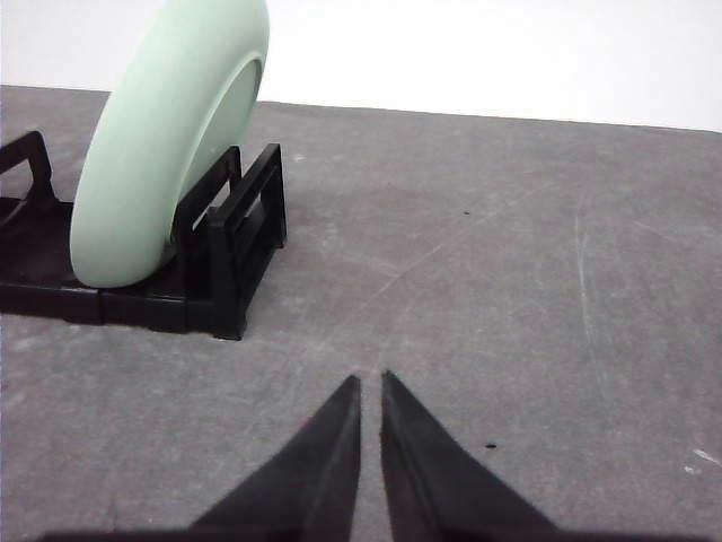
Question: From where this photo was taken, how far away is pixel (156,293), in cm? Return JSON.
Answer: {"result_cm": 29.3}

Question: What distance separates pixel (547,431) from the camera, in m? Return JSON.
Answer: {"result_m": 0.253}

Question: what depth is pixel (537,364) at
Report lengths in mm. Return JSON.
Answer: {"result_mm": 293}

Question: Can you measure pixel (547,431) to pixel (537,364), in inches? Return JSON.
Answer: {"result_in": 1.9}

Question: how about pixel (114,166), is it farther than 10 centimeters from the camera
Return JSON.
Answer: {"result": true}

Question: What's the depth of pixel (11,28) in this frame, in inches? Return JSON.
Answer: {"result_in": 26.1}

